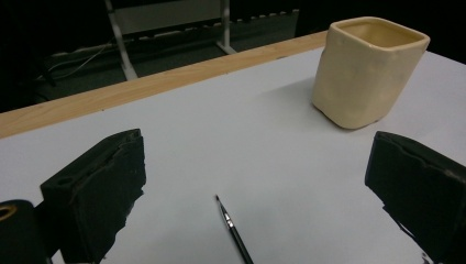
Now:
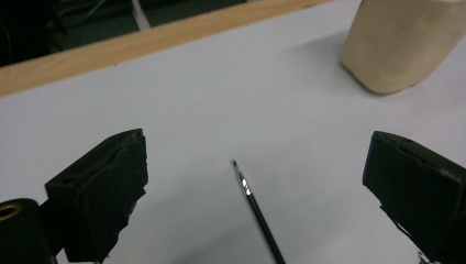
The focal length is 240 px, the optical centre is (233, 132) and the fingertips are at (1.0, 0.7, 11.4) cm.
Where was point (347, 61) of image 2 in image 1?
[317, 102]
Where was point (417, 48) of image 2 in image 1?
[372, 89]
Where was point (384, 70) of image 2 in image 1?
[349, 109]
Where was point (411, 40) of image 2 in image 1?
[366, 82]
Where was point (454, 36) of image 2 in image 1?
[400, 78]
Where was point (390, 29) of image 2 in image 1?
[348, 73]
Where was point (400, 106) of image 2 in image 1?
[368, 139]
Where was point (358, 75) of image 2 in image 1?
[328, 114]
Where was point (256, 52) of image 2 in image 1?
[235, 96]
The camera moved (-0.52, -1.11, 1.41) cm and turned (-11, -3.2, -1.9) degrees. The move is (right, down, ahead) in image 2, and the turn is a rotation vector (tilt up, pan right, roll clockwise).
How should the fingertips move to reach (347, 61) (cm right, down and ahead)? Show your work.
Match in image 1: (317, 102)
Lens distortion: small
Corrected for the turn = (317, 102) rotated by (11, 3.2, 1.9) degrees = (338, 55)
Shift in x = 338 - 347 = -9 px, too small to triangulate
Depth by eye ≈ 28.7 cm
Right of the camera ≈ 13.9 cm
Down from the camera ≈ -8.6 cm
Offset = (right, down, depth) - fingertips = (13.9, -8.6, 28.7) - (1.0, 0.7, 11.4) = (12.9, -9.3, 17.3) cm
Between the fingers? no
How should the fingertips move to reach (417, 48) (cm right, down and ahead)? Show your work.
Match in image 1: (372, 89)
Lens distortion: small
Corrected for the turn = (372, 89) rotated by (11, 3.2, 1.9) degrees = (401, 42)
Shift in x = 401 - 417 = -16 px
Pixels from centre = 401 - 233 = 168 px
Depth = (focal length · move right - pixels from centre · move ahead) / shift = (240 · (-0.52) - 168 · 1.41) / (-16) = (-124.8 - 236.88) / (-16) = -361.68 / (-16) = 22.6 cm
Right of the camera ≈ 17.6 cm
Down from the camera ≈ -8.0 cm
Offset = (right, down, depth) - fingertips = (17.6, -8.0, 22.6) - (1.0, 0.7, 11.4) = (16.6, -8.7, 11.2) cm
Between the fingers? no
